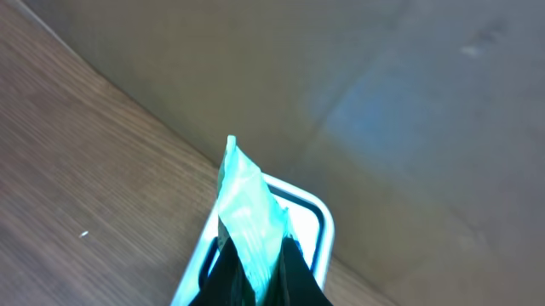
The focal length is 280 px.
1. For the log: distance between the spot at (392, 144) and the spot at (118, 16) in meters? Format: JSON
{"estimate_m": 0.299}
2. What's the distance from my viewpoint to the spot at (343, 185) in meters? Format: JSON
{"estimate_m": 0.244}
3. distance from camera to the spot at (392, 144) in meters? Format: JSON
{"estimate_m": 0.203}
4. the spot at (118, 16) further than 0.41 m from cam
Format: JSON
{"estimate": false}
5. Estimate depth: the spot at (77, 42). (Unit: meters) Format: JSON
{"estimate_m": 0.352}
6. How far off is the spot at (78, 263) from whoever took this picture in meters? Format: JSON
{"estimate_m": 0.205}
